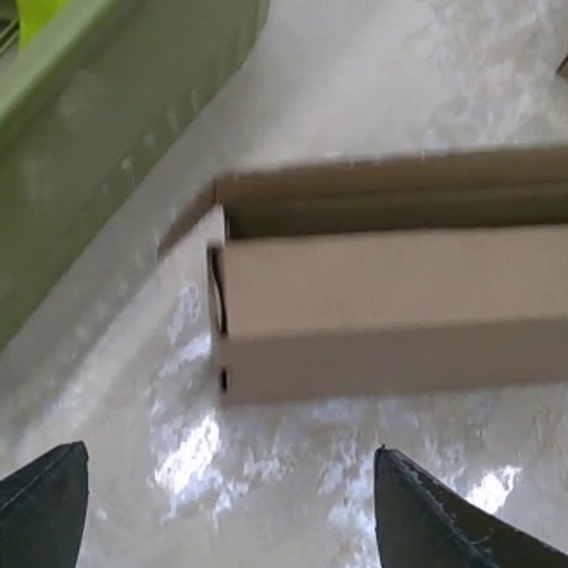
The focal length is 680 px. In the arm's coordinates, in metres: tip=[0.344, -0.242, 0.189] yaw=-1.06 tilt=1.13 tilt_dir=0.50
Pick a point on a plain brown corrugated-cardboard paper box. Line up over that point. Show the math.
Plain brown corrugated-cardboard paper box: pixel (496, 294)
Going straight down, the gripper lands at: (233, 508)
Offset right in the picture ~ 0.079 m
Offset up in the picture ~ 0.055 m
Picture right, in the arm's axes = (cos(yaw), sin(yaw)) = (cos(-1.06), sin(-1.06)) = (0.489, -0.872)
Picture up, in the arm's axes = (-sin(yaw), cos(yaw)) = (0.872, 0.489)
Move = offset right * picture right + offset up * picture up = 0.079 * (0.489, -0.872) + 0.055 * (0.872, 0.489) = (0.087, -0.042) m
New position = tip + move = (0.344, -0.242) + (0.087, -0.042) = (0.431, -0.284) m
Distance to move = sqrt(0.087**2 + (-0.042)**2) = 0.097 m
Lined up already (within 0.02 m)? 0.097 >= 0.02, so no
